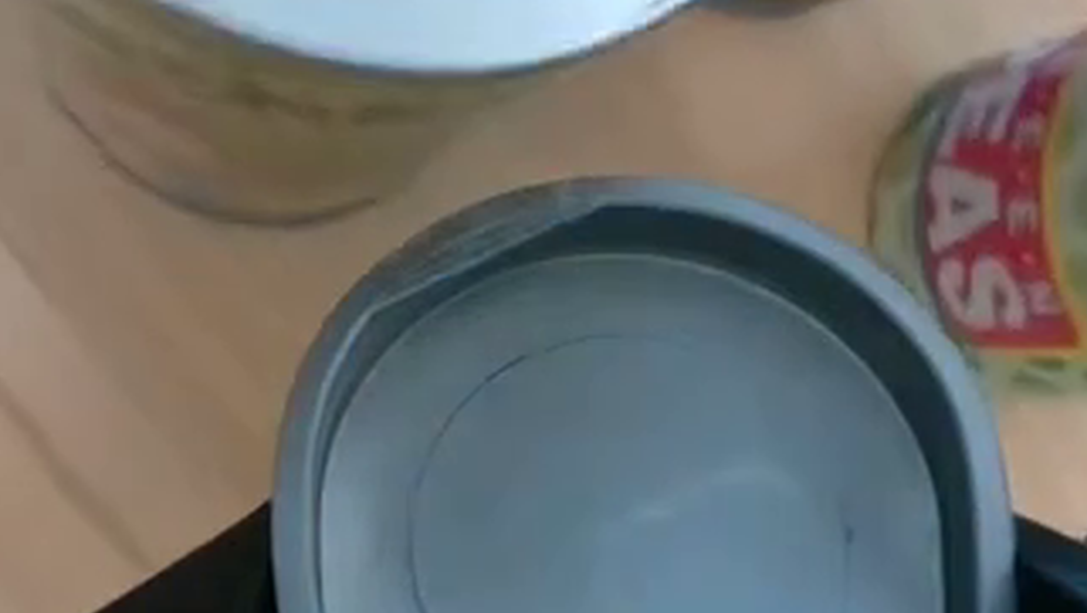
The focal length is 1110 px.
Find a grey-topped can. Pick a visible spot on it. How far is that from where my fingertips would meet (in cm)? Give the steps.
Where the fingertips would meet: pixel (637, 538), depth ≈ 10.9 cm
Grey-topped can: pixel (638, 546), depth ≈ 9.7 cm
Forward = object depth - fingertip depth = 9.7 - 10.9 = -1.2 cm
Right of the fingertips ≈ -0.1 cm
Down from the fingertips ≈ -0.1 cm
Straight-line distance = √(forward² + right² + down²) = √((-1.2)² + (-0.1)² + (-0.1)²) = 1.2 cm
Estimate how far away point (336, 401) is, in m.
0.09
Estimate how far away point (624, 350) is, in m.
0.10
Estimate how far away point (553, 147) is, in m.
0.18
